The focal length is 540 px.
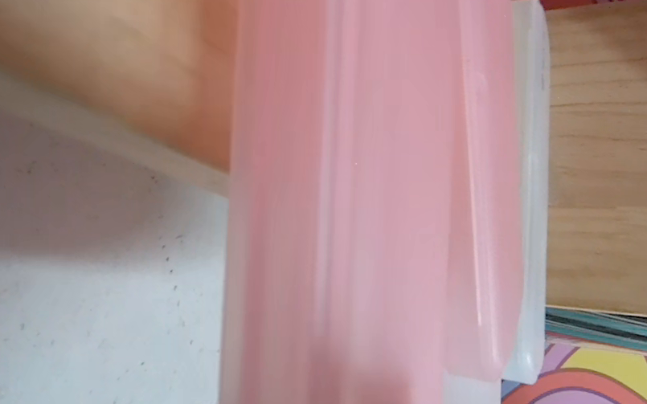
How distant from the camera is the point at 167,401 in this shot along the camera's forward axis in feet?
0.559

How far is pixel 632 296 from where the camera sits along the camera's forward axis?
12.97 inches

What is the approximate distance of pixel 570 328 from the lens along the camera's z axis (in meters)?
0.436

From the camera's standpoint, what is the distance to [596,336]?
0.431m

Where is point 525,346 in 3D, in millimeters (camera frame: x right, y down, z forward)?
(106, 69, 289)

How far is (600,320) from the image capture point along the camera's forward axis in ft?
1.386

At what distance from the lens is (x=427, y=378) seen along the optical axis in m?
0.120

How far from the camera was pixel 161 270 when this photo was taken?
0.166 metres

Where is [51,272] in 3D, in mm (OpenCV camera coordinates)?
(-65, 15, 133)

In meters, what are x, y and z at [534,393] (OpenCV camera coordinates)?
(0.275, 0.229, 0.725)

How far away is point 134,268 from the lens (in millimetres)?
156

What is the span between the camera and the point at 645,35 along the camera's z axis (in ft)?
1.146

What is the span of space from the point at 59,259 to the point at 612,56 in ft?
1.180

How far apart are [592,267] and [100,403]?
29.9 centimetres
